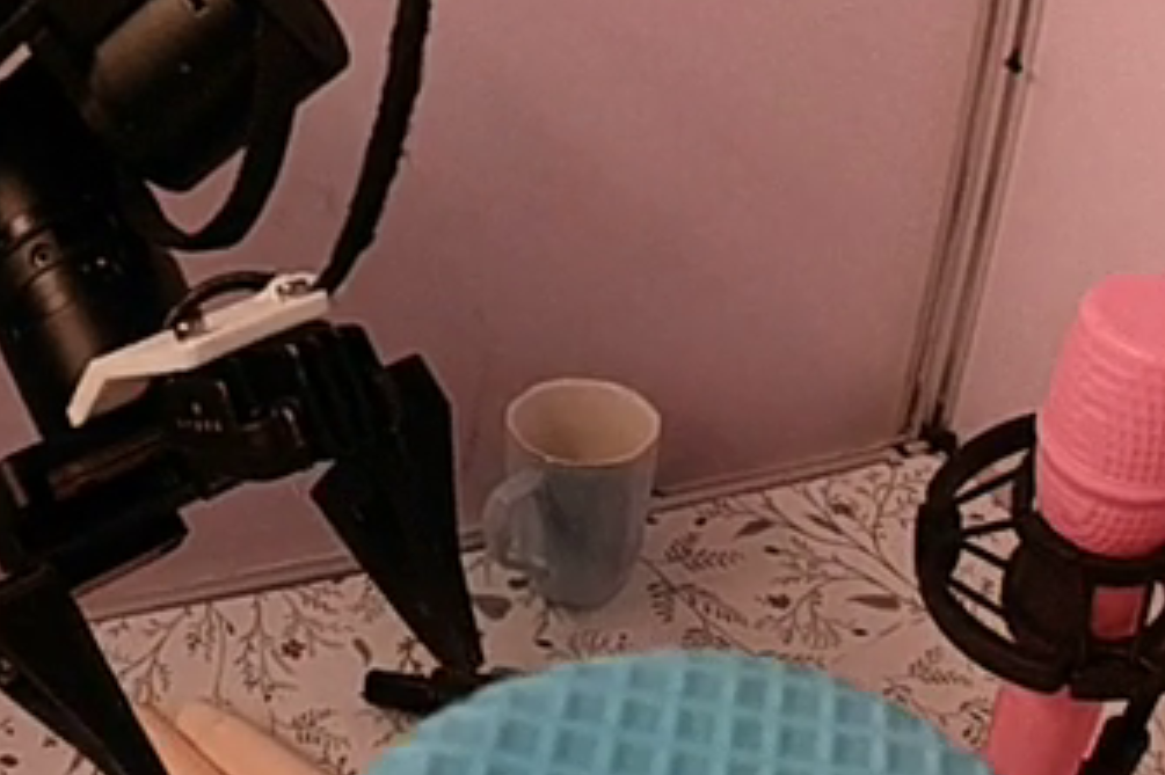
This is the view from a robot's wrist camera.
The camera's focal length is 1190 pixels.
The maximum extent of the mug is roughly 0.125m.
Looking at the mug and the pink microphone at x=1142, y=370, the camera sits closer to the pink microphone.
